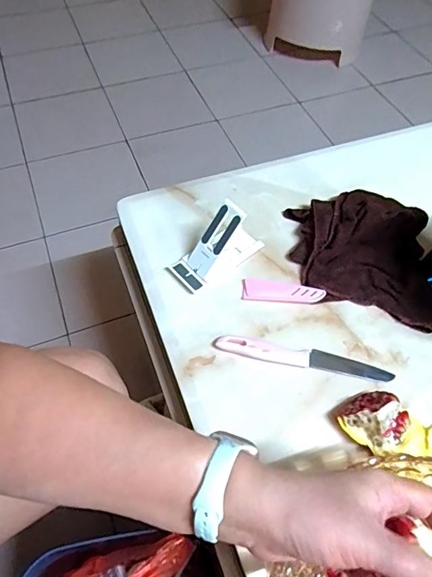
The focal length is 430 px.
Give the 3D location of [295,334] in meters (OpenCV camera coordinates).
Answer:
(0.092, 0.052, 0.497)

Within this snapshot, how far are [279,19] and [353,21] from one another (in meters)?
0.260

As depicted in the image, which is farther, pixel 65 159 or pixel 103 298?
pixel 65 159

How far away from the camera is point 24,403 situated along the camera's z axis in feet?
0.939

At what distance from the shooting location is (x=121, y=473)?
0.280 meters

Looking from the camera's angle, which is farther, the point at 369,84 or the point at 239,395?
the point at 369,84

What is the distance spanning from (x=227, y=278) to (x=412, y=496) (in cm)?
31.4

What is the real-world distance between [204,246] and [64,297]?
2.054 feet

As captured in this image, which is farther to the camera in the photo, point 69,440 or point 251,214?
point 251,214

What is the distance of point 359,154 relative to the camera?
2.152ft

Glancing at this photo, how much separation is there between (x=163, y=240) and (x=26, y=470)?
1.106 feet

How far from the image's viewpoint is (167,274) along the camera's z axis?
53.7cm

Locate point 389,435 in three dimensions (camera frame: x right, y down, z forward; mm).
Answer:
(167, 142, 417)

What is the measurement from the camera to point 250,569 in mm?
373

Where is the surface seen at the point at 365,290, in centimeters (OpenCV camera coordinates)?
(18.1, 0.2, 52.3)

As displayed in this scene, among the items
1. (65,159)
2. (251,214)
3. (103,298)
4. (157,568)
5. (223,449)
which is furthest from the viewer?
(65,159)

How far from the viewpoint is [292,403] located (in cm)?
45.1

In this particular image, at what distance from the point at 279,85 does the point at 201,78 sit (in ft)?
0.941

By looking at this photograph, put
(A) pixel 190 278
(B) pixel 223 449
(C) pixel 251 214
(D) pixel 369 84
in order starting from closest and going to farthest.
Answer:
(B) pixel 223 449 → (A) pixel 190 278 → (C) pixel 251 214 → (D) pixel 369 84

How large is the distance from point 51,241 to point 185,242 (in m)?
0.661

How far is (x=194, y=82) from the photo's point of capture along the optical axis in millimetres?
1560

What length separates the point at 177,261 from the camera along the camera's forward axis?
1.801ft

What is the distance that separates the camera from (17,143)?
4.134ft
